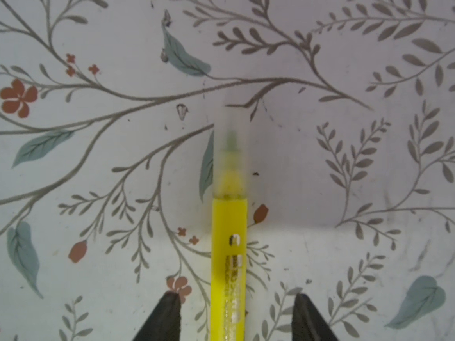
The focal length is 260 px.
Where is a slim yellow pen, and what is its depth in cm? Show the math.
Location: (228, 248)
Opposite edges: (211, 255), (246, 256)
Apparent span = sqrt((246 - 211)^2 + (256 - 255)^2) = 35 px
Actual span ≈ 1.5 cm
Depth = focal length * actual span / apparent span = 260 * 1.5 / 35 = 11.1 cm
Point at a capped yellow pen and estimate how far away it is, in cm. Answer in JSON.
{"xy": [227, 276], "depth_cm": 11.0}
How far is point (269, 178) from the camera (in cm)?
12.2
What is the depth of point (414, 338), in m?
0.129
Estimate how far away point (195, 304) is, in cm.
12.2
